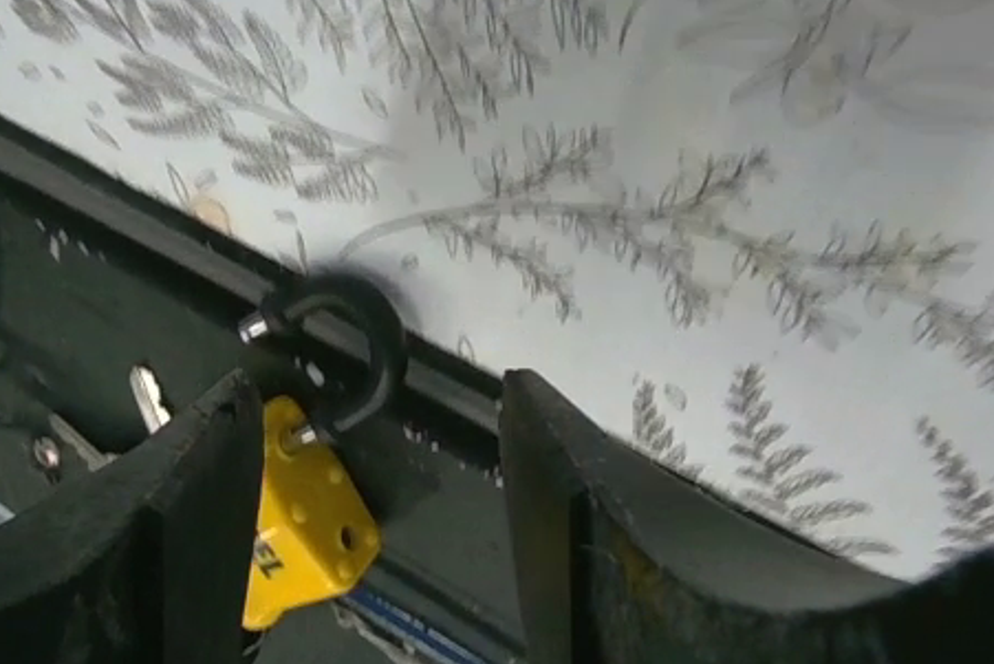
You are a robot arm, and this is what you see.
What forward advance puts the fingertips level with the yellow padlock? Estimated 9 millimeters.
what's the side-to-side gap from the fingers to the yellow padlock About 15 millimeters to the left, I think.
